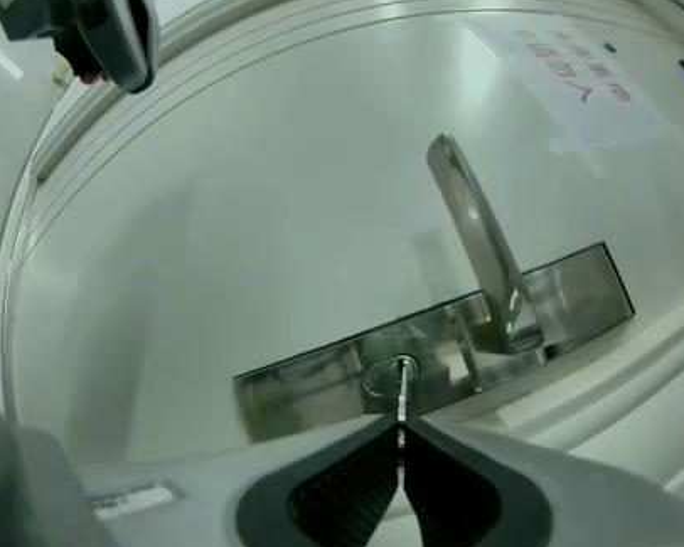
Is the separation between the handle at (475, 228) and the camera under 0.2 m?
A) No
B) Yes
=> B)
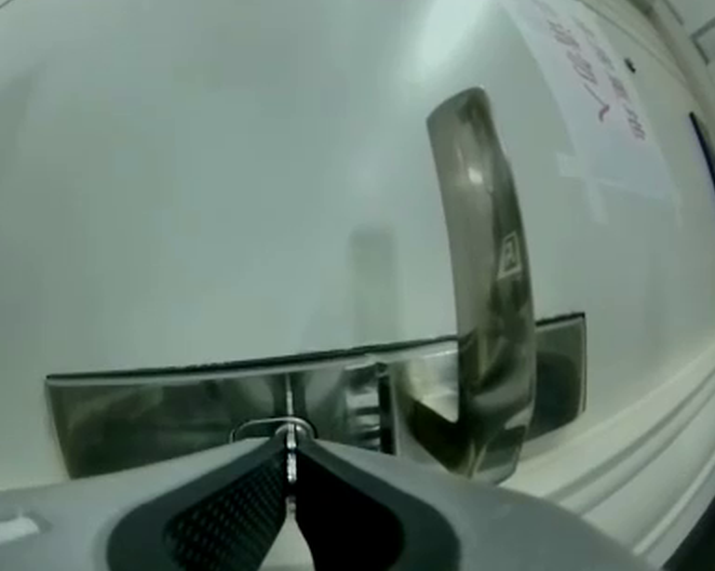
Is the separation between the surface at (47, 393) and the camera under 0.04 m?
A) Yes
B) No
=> B)
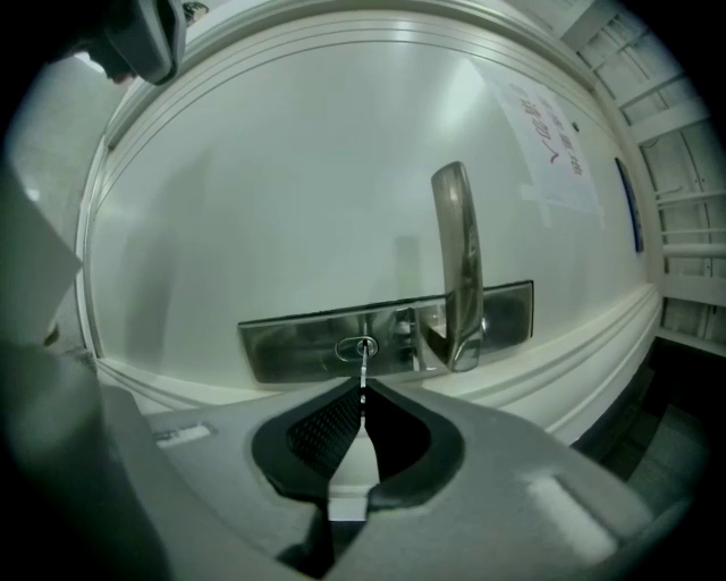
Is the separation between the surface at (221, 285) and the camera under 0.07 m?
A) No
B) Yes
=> A)
